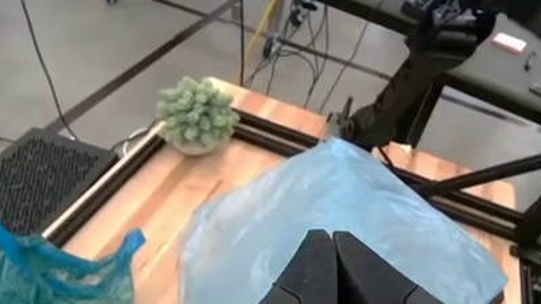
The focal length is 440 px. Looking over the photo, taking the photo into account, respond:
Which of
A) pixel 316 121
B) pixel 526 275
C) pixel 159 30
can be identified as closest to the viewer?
pixel 526 275

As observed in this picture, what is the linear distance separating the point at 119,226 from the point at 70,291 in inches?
7.59

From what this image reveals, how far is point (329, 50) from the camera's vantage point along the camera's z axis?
2894mm

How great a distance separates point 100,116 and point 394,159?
1.59 m

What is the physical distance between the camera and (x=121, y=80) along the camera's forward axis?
2352 mm

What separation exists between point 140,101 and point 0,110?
608 mm

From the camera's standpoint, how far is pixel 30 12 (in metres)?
2.73

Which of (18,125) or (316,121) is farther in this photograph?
(18,125)

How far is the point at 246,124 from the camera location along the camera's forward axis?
3.141ft

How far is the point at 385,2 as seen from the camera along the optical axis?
1.04m

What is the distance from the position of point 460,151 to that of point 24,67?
92.61 inches

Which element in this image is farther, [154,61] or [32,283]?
[154,61]

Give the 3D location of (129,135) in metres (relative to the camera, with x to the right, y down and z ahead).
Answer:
(-0.642, -0.075, 2.043)

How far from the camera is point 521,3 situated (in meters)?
0.23

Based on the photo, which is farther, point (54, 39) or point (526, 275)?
point (54, 39)

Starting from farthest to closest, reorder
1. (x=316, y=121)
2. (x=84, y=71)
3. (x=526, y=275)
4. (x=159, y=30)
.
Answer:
(x=159, y=30)
(x=84, y=71)
(x=316, y=121)
(x=526, y=275)

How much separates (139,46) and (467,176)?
2264 mm

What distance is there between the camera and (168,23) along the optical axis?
288.6 centimetres

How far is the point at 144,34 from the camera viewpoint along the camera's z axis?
9.022ft

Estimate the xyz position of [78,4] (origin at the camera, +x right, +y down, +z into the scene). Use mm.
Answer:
(-1217, -935, 2892)

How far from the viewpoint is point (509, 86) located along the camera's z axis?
98.0 centimetres

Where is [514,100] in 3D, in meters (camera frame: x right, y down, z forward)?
(0.554, -0.118, 0.960)

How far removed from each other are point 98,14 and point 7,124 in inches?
44.86
